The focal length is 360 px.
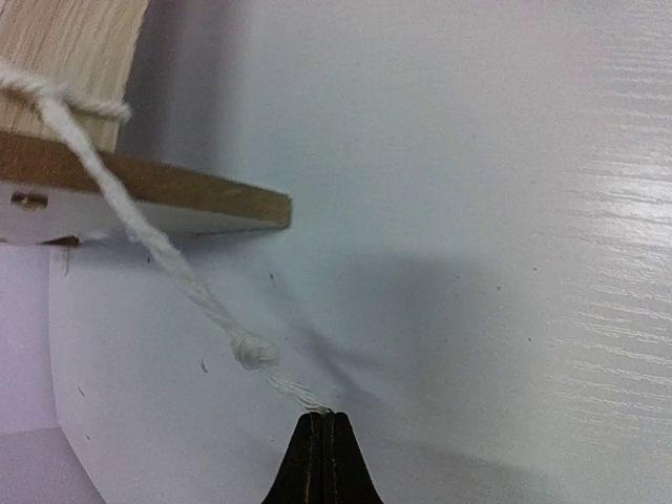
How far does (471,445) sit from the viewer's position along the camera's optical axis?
100mm

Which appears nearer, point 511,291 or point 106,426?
point 511,291

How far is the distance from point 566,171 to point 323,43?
116 millimetres

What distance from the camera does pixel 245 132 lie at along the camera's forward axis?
0.172 meters

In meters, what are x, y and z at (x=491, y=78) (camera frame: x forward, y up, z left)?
(0.103, 0.056, -0.056)

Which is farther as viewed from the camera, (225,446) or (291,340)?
(225,446)

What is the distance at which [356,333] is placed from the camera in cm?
12.9

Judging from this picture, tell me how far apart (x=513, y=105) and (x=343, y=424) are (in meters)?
0.108

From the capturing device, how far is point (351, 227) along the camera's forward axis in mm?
133

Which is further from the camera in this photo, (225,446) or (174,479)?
(174,479)

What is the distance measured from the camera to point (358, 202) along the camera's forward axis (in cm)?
13.1

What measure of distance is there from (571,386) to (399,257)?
0.072 meters

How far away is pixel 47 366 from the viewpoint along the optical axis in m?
0.456

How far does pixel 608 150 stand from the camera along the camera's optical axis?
0.081 metres

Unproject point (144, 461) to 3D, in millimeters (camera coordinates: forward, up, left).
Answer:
(237, -181, 153)

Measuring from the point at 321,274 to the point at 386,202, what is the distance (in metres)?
0.038

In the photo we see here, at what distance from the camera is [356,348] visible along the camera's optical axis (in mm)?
129
